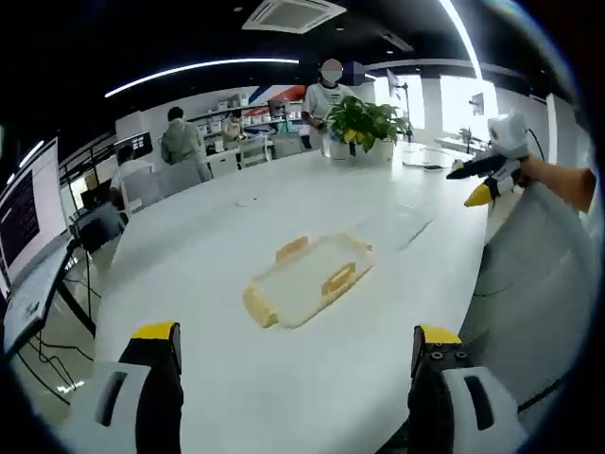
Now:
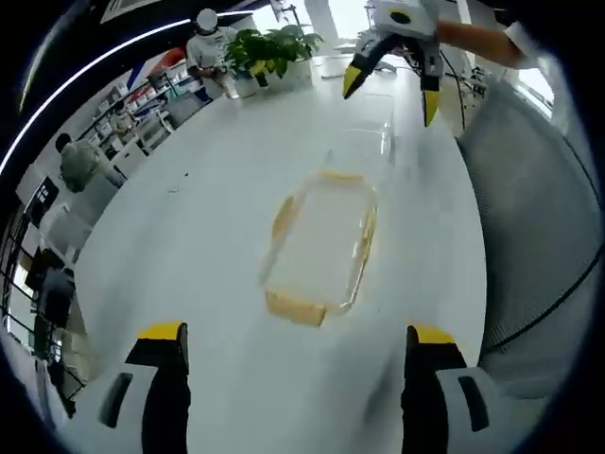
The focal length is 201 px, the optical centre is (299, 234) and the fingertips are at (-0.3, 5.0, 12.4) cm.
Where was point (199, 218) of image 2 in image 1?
[245, 229]
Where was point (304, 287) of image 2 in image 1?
[274, 297]
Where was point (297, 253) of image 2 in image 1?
[286, 276]
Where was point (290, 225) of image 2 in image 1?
[297, 258]
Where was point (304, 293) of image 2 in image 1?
[270, 300]
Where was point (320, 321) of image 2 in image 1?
[269, 324]
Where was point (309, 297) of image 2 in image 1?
[270, 304]
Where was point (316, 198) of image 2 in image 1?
[326, 248]
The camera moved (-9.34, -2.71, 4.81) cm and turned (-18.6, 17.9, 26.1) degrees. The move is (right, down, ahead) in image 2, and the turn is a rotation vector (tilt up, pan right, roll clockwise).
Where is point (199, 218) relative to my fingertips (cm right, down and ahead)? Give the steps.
In image 1: (245, 229)
Lens distortion: too large to triangulate
Depth ≈ 30.7 cm
Right of the camera ≈ -16.8 cm
Down from the camera ≈ -2.7 cm
Offset = (right, down, depth) - fingertips = (-16.8, -2.7, 30.7) - (-0.3, 5.0, 12.4) = (-16.5, -7.7, 18.3) cm
Between the fingers? no
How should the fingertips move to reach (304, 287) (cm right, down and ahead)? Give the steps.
In image 1: (274, 297)
Lens distortion: small
Corrected for the turn = (274, 297) rotated by (18.6, -17.9, -26.1) degrees = (228, 252)
Parallax in x = 228 - 304 = -76 px
Pixels from centre = 228 - 299 = -71 px
Depth = (focal length * move right - pixels from centre * move ahead) / parallax = (201 * (-9.34) - (-71) * 4.81) / (-76) = (-1877.34 - (-341.51)) / (-76) = -1535.83 / (-76) = 20.2 cm
Right of the camera = (x - centre x) * depth / focal length = (304 - 299) * 20.2 / 201 = 0.5 cm
Down from the camera = (y - centre y) * depth / focal length = (287 - 234) * 20.2 / 201 = 5.3 cm
Offset = (right, down, depth) - fingertips = (0.5, 5.3, 20.2) - (-0.3, 5.0, 12.4) = (0.8, 0.3, 7.8) cm
Between the fingers? no
